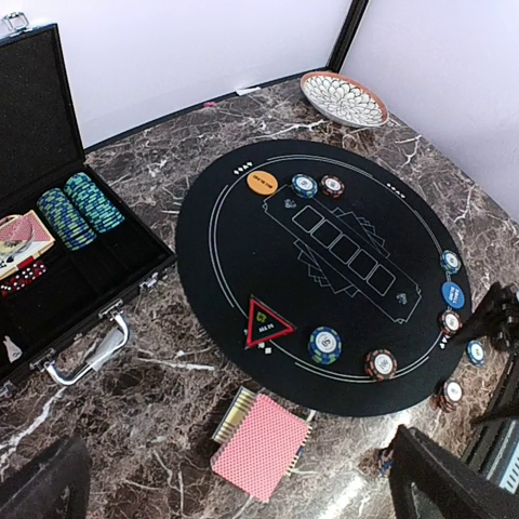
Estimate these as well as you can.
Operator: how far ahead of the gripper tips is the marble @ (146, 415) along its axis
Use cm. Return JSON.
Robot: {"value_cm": 20}
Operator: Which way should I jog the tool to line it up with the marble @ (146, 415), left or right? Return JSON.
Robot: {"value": "left"}
